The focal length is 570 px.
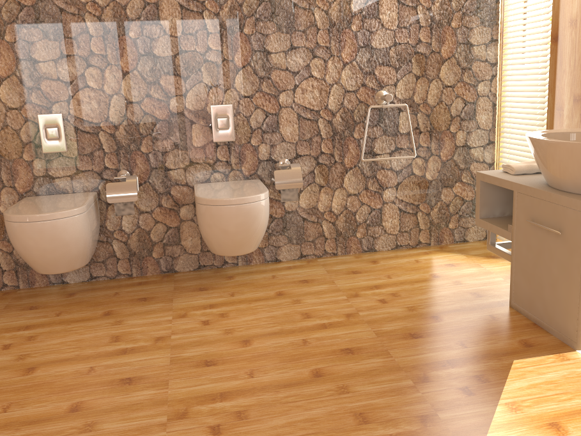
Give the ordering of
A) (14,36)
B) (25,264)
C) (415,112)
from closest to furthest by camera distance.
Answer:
(14,36) < (25,264) < (415,112)

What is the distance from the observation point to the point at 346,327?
95.6 inches

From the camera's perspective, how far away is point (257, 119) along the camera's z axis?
123 inches

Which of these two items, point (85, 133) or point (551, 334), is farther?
point (85, 133)

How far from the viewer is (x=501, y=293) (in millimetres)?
2707

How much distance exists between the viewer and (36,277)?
10.2 ft

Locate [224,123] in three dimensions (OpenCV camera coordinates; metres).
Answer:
(-0.36, -0.52, 3.09)

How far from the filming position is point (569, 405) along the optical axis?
1780 mm

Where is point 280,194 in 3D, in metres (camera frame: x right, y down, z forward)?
(-0.05, -0.14, 3.25)

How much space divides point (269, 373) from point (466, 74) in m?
2.16

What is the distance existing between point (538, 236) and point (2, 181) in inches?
103

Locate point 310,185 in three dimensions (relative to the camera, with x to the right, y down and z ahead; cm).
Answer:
(12, -19, 327)

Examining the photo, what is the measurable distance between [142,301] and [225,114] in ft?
3.54

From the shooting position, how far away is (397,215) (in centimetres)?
341

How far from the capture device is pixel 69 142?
9.79ft

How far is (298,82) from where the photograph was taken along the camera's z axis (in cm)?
313

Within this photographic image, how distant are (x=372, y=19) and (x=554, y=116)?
1.10 meters

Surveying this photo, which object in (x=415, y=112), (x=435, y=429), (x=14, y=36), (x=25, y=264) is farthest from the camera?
(x=415, y=112)

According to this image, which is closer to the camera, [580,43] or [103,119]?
[580,43]

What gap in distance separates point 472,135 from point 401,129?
455 mm

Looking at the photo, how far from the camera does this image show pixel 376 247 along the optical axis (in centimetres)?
343

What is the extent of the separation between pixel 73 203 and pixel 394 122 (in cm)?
180
